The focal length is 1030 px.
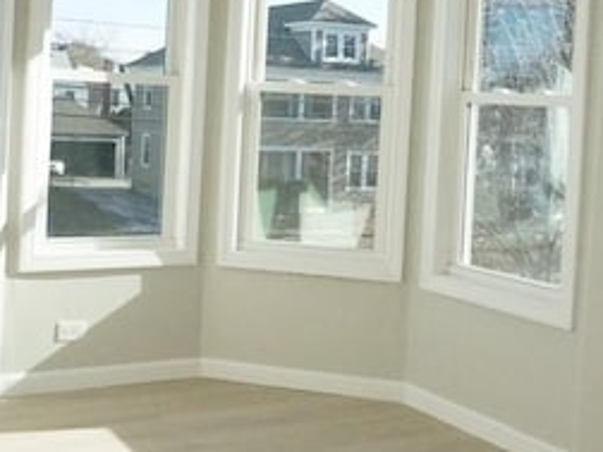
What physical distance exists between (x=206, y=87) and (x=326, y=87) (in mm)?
585

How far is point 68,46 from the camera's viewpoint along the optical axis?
15.2 feet

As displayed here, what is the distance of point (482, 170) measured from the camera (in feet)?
15.4

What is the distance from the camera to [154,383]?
4.97 m

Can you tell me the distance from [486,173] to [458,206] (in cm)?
21

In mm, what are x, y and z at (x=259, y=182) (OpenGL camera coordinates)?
(-211, 217, -5096)

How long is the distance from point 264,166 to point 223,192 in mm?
243

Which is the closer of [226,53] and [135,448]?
[135,448]

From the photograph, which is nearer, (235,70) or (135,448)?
(135,448)

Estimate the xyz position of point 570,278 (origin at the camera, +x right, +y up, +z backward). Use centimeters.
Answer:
(106, -20, -413)

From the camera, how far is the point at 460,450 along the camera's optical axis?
434 centimetres

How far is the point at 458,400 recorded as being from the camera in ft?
15.4

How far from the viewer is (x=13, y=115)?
14.5 feet

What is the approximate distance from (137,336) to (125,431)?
2.54 feet

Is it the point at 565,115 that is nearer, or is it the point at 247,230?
the point at 565,115

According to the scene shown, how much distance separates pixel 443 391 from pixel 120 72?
210 centimetres

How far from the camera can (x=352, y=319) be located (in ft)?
16.4

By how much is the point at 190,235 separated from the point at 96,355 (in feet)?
2.39

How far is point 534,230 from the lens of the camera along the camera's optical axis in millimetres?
4453

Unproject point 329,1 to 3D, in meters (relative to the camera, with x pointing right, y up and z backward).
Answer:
(0.13, 1.10, -4.97)

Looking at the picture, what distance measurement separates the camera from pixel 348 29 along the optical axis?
196 inches
